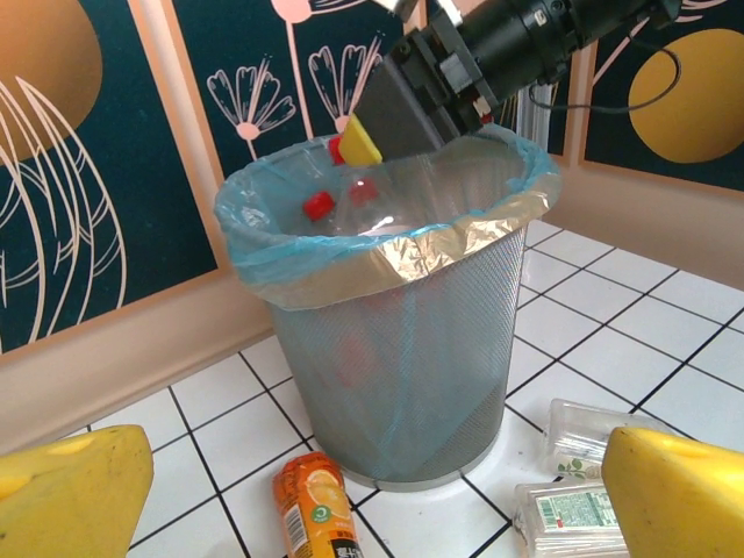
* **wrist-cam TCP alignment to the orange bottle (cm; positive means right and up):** [-5.1, -25.7]
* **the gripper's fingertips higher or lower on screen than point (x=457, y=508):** higher
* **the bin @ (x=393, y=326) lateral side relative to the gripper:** right
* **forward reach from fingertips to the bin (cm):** 19.4
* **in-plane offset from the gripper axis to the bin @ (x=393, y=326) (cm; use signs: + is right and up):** [1.3, -9.1]
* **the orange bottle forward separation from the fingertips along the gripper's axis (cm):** 18.9
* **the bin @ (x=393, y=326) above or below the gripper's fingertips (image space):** above
